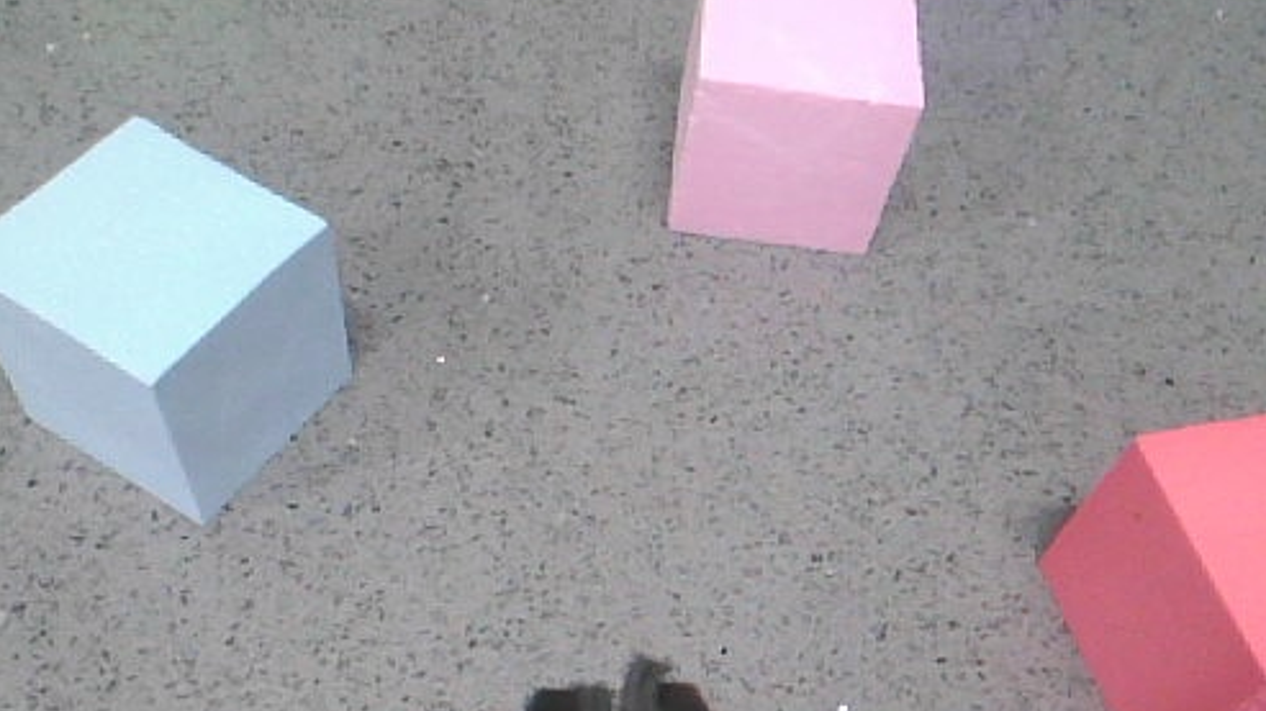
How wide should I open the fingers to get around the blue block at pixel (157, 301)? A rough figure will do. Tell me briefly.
The blue block at pixel (157, 301) measures 8 centimeters across.
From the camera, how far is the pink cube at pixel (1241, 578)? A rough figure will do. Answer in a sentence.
The distance from the camera to the pink cube at pixel (1241, 578) comes out to 27 centimeters.
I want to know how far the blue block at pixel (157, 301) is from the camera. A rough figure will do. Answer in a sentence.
The z-distance from the camera to the blue block at pixel (157, 301) is 28 centimeters.
